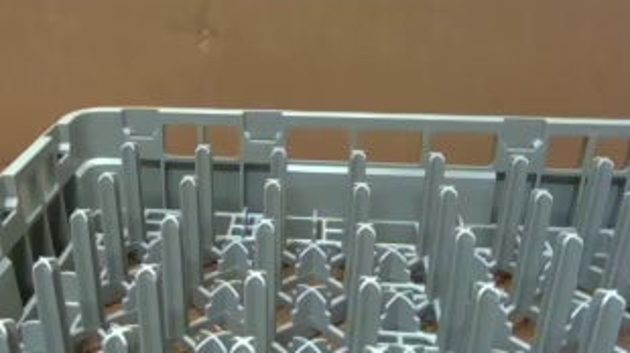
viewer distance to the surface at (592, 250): 0.491 m
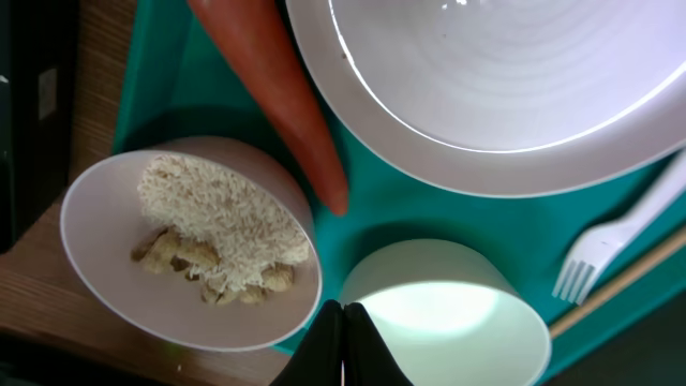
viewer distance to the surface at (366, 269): 0.191 m
